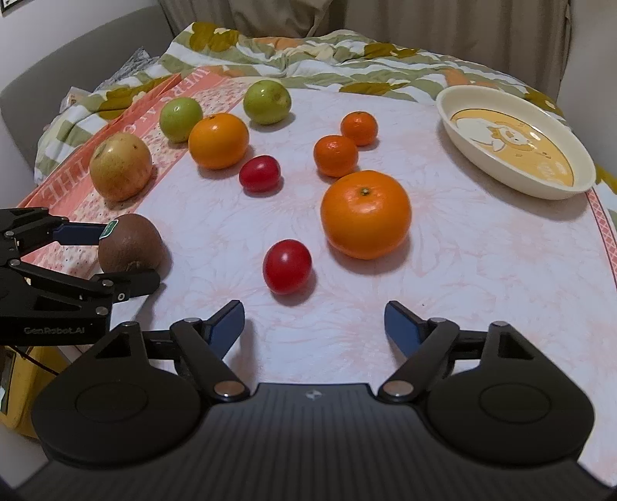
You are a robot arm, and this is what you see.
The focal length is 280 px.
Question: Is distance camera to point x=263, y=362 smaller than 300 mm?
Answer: yep

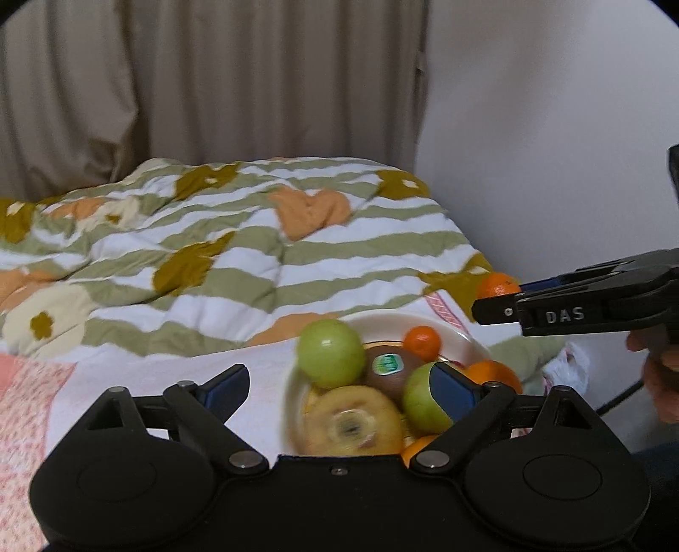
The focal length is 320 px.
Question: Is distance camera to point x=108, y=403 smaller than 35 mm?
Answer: nope

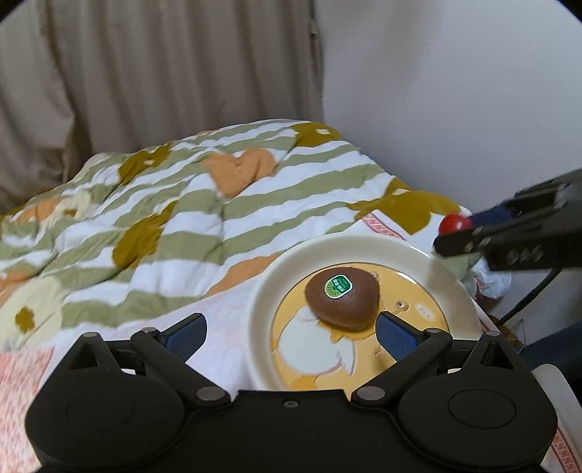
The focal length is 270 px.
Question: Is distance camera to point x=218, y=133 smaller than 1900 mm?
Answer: yep

